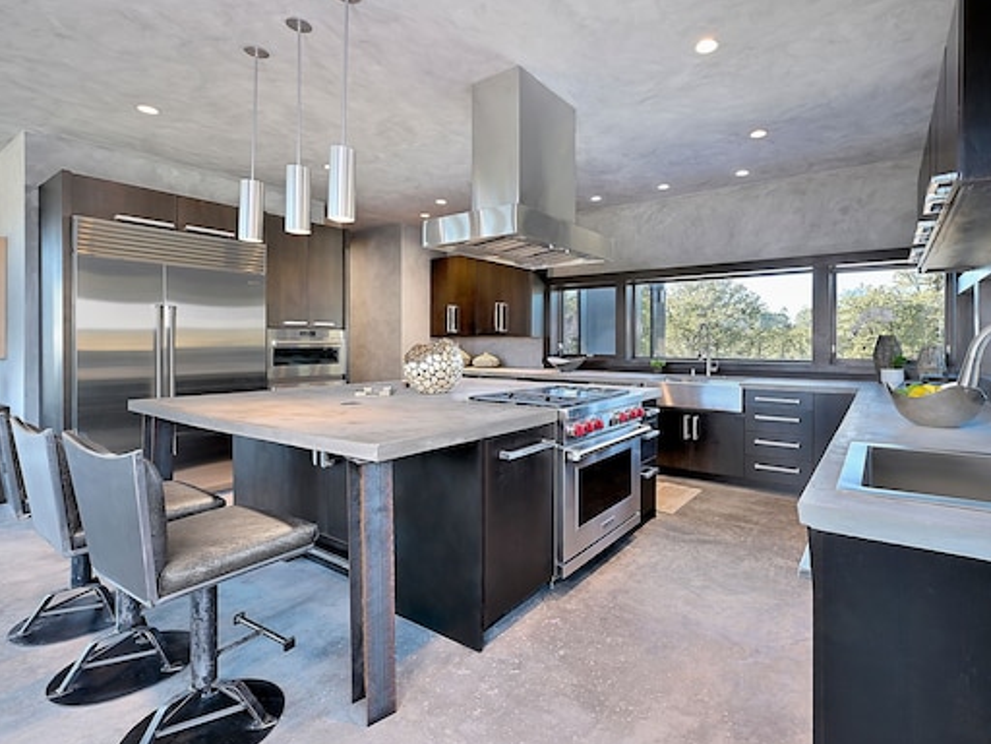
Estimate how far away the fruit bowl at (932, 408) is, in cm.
192.6
